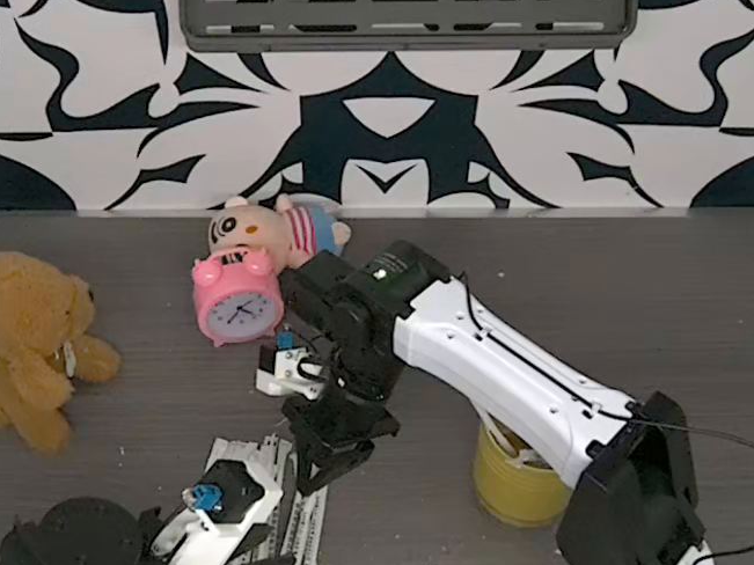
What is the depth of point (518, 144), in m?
1.182
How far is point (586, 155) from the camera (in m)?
1.211
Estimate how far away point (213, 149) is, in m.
1.185
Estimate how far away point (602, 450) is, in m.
0.583
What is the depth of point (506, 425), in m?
0.642
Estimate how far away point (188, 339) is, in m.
1.065
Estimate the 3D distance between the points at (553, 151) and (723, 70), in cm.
23.2
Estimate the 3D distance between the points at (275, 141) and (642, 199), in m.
0.536
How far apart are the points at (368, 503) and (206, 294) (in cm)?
30.3
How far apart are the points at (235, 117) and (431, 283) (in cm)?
55.9
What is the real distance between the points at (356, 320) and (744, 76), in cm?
72.8
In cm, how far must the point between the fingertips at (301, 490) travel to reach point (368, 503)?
13.6
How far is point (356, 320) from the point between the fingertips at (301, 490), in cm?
24.4
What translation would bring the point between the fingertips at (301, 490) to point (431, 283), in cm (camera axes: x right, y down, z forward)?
11.0, -19.6, -16.8
